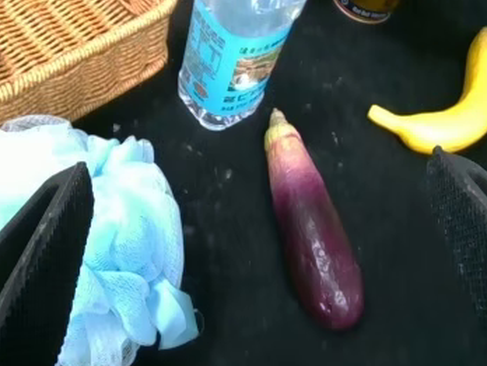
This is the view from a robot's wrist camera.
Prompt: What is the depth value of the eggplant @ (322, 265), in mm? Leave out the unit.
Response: 286

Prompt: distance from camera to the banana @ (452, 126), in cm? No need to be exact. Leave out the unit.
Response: 37

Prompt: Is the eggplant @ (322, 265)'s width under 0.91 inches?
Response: No.

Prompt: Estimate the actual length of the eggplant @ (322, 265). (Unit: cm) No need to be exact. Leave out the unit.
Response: 15

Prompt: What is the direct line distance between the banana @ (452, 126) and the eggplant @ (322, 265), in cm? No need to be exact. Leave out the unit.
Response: 18

